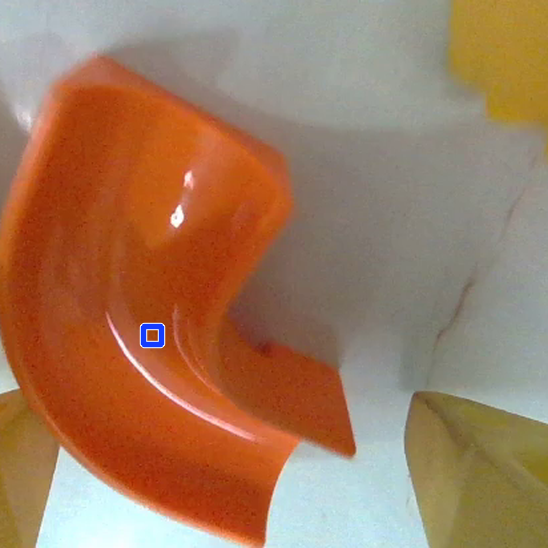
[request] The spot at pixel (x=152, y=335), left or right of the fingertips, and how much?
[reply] Left: 0.5 in
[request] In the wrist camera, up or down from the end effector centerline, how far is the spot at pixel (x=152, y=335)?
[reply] Up: 0.7 in
